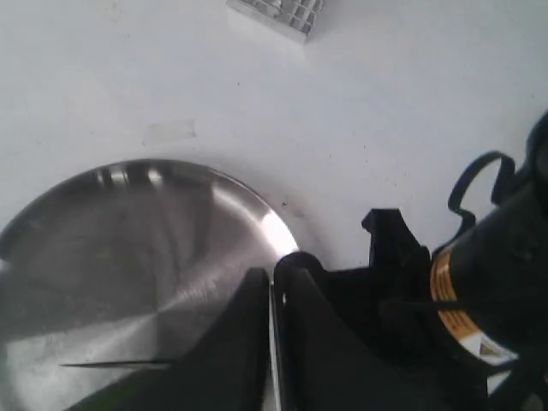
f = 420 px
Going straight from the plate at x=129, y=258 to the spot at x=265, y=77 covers 23 centimetres.
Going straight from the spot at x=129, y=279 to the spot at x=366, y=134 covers 28 centimetres.
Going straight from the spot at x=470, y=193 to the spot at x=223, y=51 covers 30 centimetres.
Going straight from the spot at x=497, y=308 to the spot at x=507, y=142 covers 40 centimetres.
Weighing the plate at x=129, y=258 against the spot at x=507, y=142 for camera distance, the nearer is the plate at x=129, y=258.
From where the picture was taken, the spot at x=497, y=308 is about 16 centimetres away.
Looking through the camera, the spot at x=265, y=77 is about 45 centimetres away.
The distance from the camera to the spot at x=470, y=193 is 46 centimetres.
